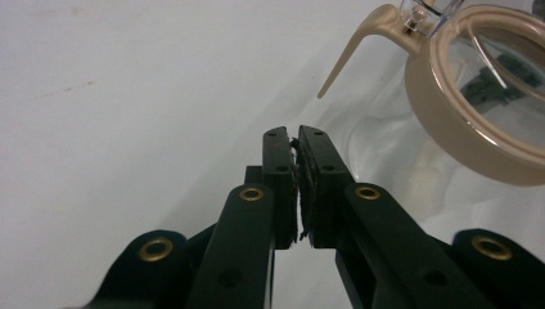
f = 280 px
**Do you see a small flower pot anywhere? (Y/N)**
N.

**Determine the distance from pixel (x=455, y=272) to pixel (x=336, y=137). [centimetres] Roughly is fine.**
15 centimeters.

